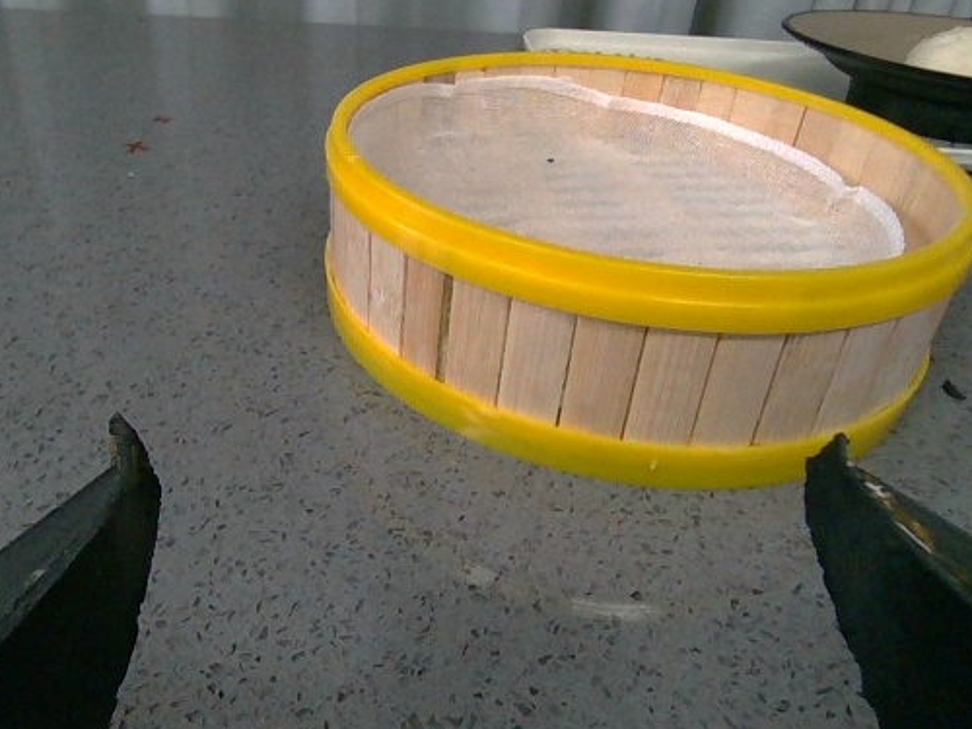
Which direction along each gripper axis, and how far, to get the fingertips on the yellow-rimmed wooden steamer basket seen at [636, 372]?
49 mm to the right, 39 mm down, 83 mm forward.

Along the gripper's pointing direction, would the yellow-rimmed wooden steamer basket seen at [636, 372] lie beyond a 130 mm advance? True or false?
False.

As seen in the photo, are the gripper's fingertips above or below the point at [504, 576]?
Above.

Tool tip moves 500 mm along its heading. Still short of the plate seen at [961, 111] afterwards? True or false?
False.

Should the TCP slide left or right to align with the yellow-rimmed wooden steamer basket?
Right.

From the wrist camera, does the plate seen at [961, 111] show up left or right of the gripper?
Right.

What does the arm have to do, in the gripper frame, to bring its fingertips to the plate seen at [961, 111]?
289 mm to the right, 41 mm down, 333 mm forward.

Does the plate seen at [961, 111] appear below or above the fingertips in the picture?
Above.

